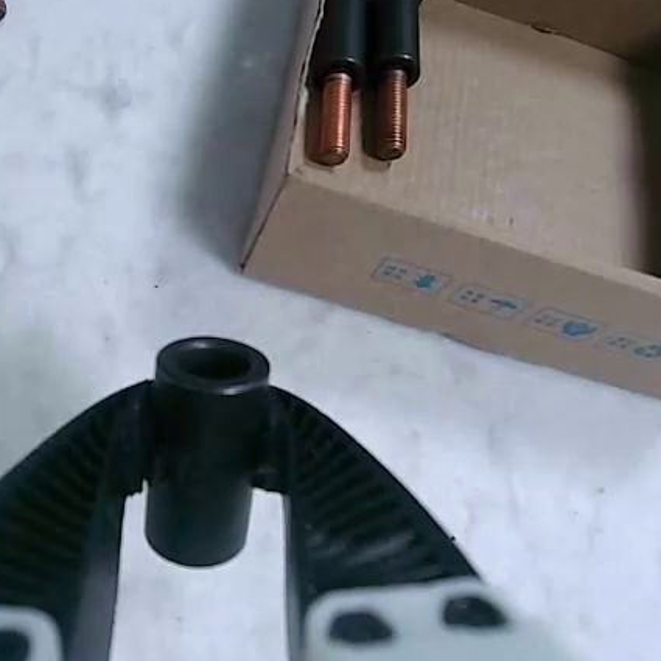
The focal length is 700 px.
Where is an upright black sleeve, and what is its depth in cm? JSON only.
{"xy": [207, 464], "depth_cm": 11.9}
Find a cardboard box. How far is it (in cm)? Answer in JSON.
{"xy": [464, 293], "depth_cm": 18.9}
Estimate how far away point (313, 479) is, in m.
0.10
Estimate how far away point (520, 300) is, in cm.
18.7
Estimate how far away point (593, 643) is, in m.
0.18
